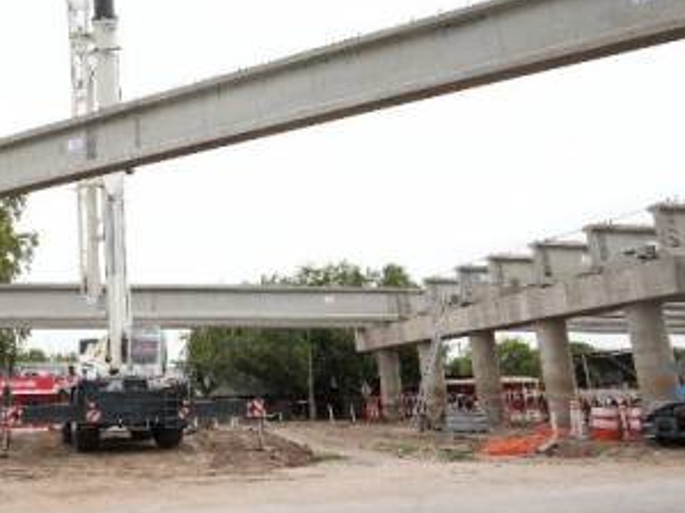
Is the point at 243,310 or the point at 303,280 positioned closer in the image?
the point at 243,310

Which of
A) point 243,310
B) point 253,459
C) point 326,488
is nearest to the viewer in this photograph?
point 326,488

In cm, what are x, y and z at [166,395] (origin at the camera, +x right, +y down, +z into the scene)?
(-433, 339, 1975)

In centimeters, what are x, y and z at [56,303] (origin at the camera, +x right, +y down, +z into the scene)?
(-1148, 192, 3158)

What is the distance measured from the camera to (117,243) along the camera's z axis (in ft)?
67.7

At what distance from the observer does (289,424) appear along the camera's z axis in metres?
40.2

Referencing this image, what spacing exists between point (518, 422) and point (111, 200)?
67.8 ft

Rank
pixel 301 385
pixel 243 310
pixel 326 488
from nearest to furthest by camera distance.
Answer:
pixel 326 488, pixel 243 310, pixel 301 385

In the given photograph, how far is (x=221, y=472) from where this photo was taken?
16611 millimetres

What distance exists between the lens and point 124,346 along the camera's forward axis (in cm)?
2028

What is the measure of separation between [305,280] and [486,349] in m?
21.1

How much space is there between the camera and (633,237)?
2611 centimetres

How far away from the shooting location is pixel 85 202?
21.1m

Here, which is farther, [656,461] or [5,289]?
[5,289]

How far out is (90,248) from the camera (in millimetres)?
21294

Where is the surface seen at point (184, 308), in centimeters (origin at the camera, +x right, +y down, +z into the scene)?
(-697, 227, 3552)

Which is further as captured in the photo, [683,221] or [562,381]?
[562,381]

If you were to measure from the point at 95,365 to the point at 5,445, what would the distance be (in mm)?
3213

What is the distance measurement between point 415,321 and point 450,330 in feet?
10.3

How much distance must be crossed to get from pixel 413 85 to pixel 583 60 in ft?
8.30

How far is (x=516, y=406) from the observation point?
44.2m

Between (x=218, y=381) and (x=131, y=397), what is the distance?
3242 cm

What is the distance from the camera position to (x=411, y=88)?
564 inches
